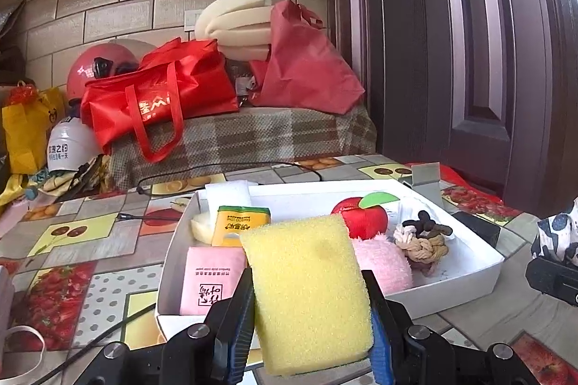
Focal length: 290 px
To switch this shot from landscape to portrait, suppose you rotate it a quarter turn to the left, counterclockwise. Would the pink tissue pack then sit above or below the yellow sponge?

Below.

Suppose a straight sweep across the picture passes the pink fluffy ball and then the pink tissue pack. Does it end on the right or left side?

Left.

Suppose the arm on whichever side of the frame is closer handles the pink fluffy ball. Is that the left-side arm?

No.

